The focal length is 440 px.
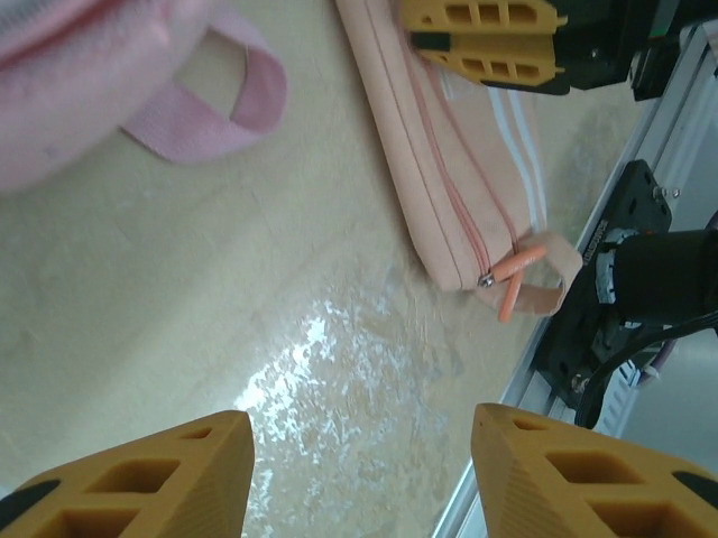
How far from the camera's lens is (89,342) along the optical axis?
146 mm

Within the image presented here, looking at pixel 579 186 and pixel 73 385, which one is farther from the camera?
pixel 579 186

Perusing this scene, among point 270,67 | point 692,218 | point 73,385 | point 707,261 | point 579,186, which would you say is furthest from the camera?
point 692,218

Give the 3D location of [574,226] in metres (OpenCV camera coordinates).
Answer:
(0.153, -0.029, 0.305)

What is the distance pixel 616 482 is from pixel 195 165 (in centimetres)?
15.9

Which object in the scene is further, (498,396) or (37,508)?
(498,396)

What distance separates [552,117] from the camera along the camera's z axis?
29.5 cm

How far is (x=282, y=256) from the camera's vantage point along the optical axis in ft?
0.61

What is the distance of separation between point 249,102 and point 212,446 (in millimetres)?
143

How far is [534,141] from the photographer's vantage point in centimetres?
27.2

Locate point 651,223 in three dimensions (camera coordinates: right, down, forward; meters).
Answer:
(0.236, -0.036, 0.348)

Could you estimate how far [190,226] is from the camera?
16.5 cm

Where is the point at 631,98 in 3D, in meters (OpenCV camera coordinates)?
(0.226, -0.140, 0.357)

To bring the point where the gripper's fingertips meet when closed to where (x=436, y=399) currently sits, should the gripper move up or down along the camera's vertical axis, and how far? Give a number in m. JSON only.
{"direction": "down", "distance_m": 0.033}

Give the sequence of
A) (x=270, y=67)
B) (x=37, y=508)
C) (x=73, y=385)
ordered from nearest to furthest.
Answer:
(x=37, y=508) → (x=73, y=385) → (x=270, y=67)

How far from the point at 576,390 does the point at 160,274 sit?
26.0 centimetres

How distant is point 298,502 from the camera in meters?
0.18

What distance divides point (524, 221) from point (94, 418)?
227mm

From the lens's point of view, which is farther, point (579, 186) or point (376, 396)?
point (579, 186)

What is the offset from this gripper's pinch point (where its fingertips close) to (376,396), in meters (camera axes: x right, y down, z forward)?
(0.008, 0.026, 0.115)

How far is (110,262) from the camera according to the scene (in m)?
0.15

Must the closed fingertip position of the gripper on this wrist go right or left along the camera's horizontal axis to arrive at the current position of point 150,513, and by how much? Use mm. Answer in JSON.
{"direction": "left", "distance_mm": 29}

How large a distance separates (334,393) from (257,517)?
0.06 metres

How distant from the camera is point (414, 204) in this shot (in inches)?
8.41

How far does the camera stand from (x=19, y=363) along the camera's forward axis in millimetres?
136

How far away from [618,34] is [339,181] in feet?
0.39

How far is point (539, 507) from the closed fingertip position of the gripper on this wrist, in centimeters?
3.9
